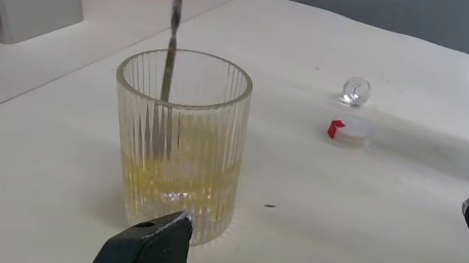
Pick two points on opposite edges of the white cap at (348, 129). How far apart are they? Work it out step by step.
Actual size ≈ 3.9 cm
Edge pixels: (329, 126), (368, 133)
Apparent size = sqrt((368 - 329)^2 + (133 - 126)^2) = 40 px
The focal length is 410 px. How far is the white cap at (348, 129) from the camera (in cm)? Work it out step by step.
Depth = focal length * actual size / apparent size = 410 * 3.9 / 40 = 40.0 cm
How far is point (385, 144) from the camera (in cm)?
38.8
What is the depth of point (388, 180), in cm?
34.2
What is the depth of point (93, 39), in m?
0.446
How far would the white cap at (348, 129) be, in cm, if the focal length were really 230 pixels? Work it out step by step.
Depth = focal length * actual size / apparent size = 230 * 3.9 / 40 = 22.4 cm
